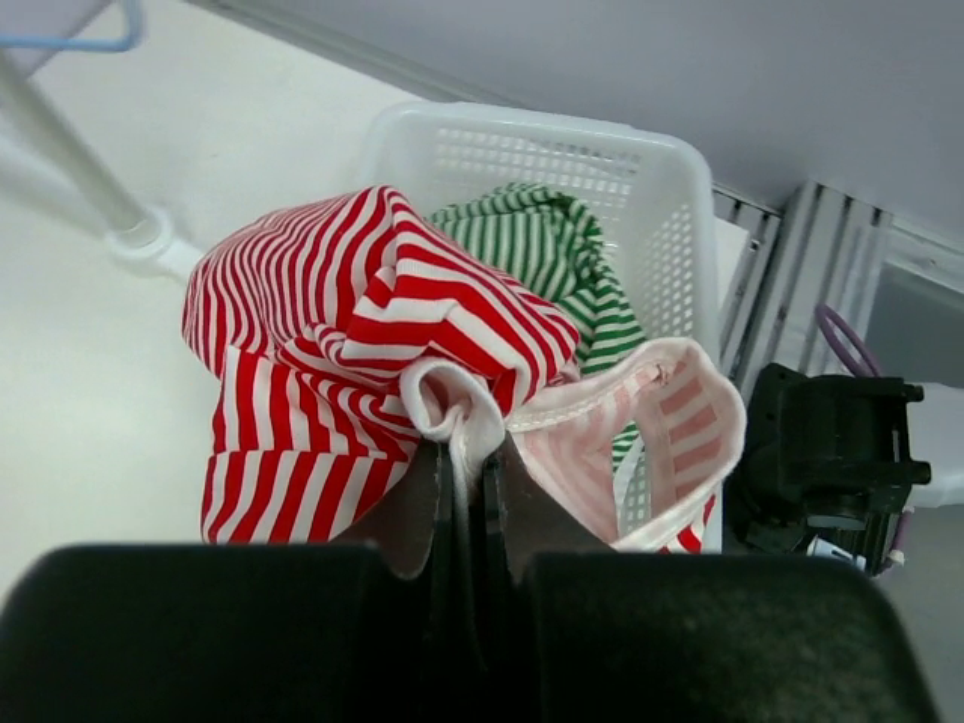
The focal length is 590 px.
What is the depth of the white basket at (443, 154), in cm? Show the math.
Real size: about 25.8 cm
Opposite edges: (409, 104), (714, 265)
Size in pixels = sqrt((714 - 409)^2 + (265 - 104)^2) = 345 px
Depth = focal length * real size / size in pixels = 590 * 25.8 / 345 = 44.1 cm
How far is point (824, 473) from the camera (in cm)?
33.3
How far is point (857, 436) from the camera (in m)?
0.333
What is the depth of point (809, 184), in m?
0.575
